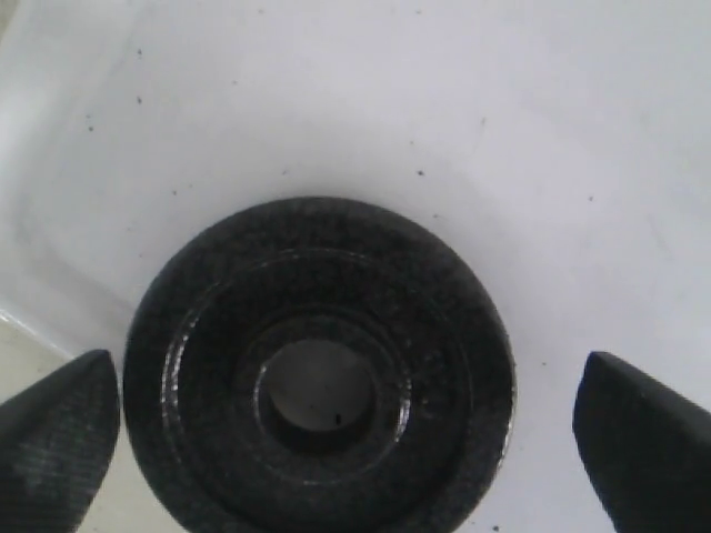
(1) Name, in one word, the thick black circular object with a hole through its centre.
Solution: Ring
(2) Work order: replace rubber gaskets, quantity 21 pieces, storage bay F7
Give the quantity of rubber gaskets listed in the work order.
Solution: 21 pieces
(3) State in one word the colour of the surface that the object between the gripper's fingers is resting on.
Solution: White
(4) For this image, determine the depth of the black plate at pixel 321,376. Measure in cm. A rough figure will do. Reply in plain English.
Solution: Around 14 cm.
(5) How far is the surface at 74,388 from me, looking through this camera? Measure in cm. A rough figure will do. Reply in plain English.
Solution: That's 10 cm.
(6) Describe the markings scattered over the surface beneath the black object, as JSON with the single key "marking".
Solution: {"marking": "small dark specks"}
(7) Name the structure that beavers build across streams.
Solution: A dam
